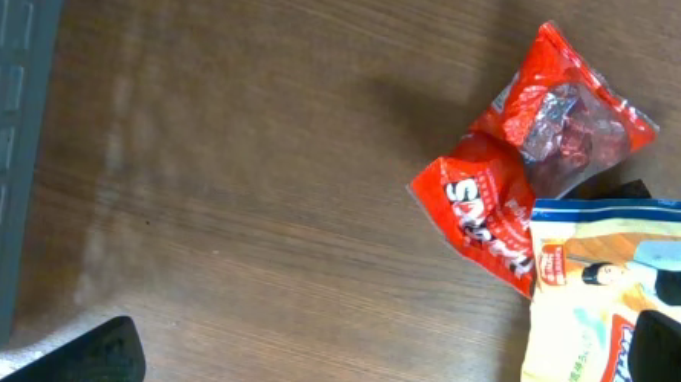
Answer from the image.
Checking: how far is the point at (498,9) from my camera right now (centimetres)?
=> 32.0
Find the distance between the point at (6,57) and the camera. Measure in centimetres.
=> 29.8
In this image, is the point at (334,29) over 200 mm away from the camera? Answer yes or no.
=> yes
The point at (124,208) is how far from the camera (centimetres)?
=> 36.8
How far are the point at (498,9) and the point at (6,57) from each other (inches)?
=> 11.8
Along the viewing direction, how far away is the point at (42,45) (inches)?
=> 13.1
